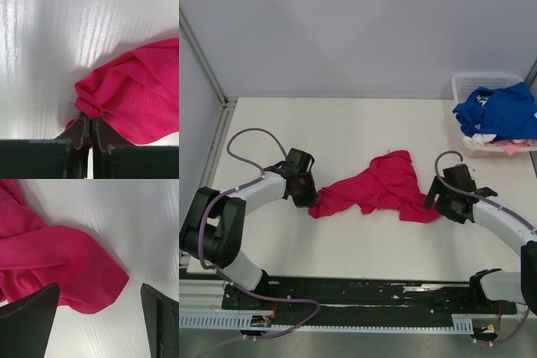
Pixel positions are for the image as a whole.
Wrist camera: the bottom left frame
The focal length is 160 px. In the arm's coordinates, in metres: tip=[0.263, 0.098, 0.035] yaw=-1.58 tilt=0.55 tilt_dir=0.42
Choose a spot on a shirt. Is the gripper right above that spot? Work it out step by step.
Shirt: pixel (89, 279)
Where the gripper would land: (100, 283)
Offset right in the picture ≈ -0.009 m
Offset up in the picture ≈ 0.004 m
Picture right, in the arm's axes = (cos(yaw), sin(yaw)) = (cos(-1.58), sin(-1.58)) = (-0.009, -1.000)
Picture up, in the arm's axes = (-sin(yaw), cos(yaw)) = (1.000, -0.009)
Move = offset right × picture right + offset up × picture up = -0.009 × (-0.009, -1.000) + 0.004 × (1.000, -0.009) = (0.004, 0.009) m
Goal = tip + move = (0.263, 0.098) + (0.004, 0.009) = (0.267, 0.107) m
Distance to move = √(0.004² + 0.009²) = 0.010 m
Lined up (within 0.02 m)? 0.010 < 0.02, so yes
